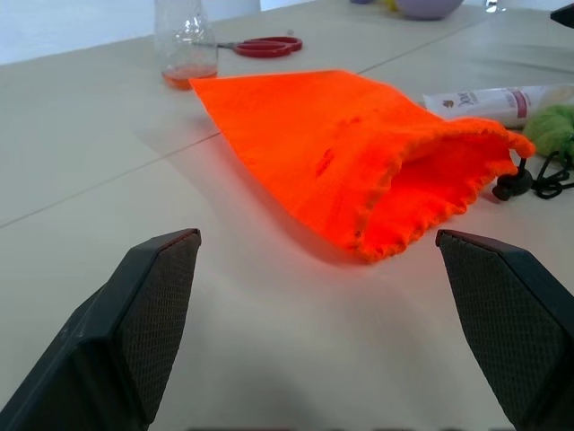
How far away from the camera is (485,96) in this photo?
0.905 ft

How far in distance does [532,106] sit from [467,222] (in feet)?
0.451

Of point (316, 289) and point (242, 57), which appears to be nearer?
point (316, 289)

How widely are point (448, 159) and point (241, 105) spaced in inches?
5.63

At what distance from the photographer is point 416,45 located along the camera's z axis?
490 mm

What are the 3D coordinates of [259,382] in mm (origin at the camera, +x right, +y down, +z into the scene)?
(-9, 56, 118)

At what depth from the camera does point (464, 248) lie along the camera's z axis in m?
0.089

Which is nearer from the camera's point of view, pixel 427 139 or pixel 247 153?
pixel 427 139

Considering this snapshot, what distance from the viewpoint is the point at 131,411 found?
0.066m

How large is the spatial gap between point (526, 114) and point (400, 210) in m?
0.161

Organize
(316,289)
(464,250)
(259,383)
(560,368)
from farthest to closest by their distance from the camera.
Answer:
(316,289) → (259,383) → (464,250) → (560,368)

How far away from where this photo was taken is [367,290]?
15.4 centimetres

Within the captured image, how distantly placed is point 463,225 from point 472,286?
11.5 centimetres

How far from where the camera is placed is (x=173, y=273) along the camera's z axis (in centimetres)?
8.2

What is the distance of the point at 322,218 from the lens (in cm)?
15.5

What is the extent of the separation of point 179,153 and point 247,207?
0.300 ft

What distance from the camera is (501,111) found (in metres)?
0.264

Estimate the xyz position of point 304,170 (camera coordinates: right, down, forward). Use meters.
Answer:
(0.009, -0.024, 0.180)

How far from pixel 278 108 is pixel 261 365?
18.2 centimetres

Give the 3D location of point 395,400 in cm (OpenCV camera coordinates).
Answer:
(3.4, 5.9, 11.2)

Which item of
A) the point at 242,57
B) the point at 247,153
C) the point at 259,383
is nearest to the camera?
the point at 259,383

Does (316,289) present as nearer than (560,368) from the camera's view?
No

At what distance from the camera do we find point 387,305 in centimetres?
14.6
